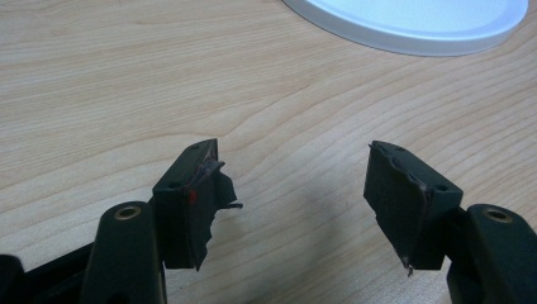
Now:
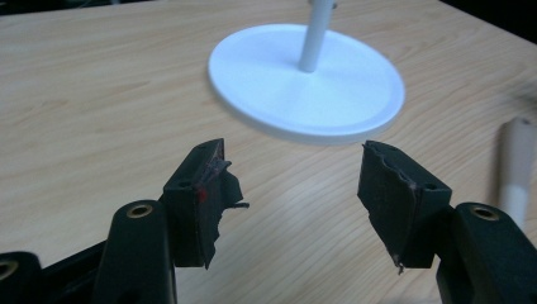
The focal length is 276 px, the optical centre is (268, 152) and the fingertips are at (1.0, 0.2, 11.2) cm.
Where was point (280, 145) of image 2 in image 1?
[363, 51]
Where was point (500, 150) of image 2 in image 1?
out of view
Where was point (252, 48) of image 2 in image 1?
out of view
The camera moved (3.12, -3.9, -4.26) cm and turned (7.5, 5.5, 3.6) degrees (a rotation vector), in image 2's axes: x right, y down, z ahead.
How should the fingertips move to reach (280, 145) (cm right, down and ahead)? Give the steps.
In image 1: (363, 51)
Lens distortion: small
Corrected for the turn = (363, 51) rotated by (-7.5, -5.5, -3.6) degrees = (326, 88)
Disparity in y = 88 - 145 = -57 px
Pixels from centre = 88 - 152 = -64 px
Depth = (focal length · move down - pixels from centre · move ahead) / disparity = (276 · (-3.9) - (-64) · (-4.26)) / (-57) = (-1076.4 - 272.64) / (-57) = -1349.04 / (-57) = 23.7 cm
Right of the camera = (x - centre x) · depth / focal length = (280 - 268) · 23.7 / 276 = 1.0 cm
Down from the camera = (y - centre y) · depth / focal length = (145 - 152) · 23.7 / 276 = -0.6 cm
Offset = (right, down, depth) - fingertips = (1.0, -0.6, 23.7) - (1.0, 0.2, 11.2) = (0.0, -0.8, 12.5) cm
Between the fingers? no
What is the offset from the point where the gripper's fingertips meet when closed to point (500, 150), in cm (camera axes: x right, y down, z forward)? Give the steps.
In image 1: out of view, so can't triangulate
Depth by eye ≈ 25.9 cm
Right of the camera ≈ 22.1 cm
Down from the camera ≈ -0.2 cm
Offset = (right, down, depth) - fingertips = (22.1, -0.2, 25.9) - (1.0, 0.2, 11.2) = (21.1, -0.4, 14.7) cm
Between the fingers? no
